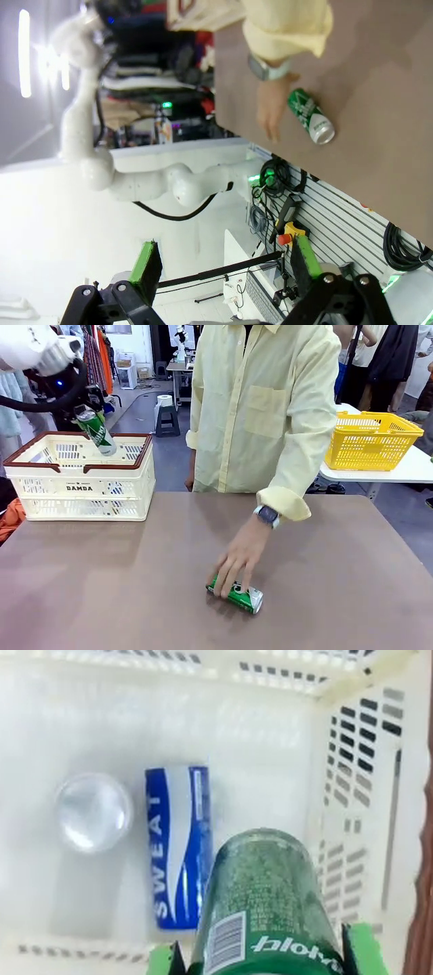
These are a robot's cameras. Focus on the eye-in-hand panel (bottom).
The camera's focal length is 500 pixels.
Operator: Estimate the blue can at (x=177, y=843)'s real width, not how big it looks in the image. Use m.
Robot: 0.048
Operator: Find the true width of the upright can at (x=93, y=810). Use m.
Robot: 0.063
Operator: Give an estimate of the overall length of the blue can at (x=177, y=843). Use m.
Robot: 0.128
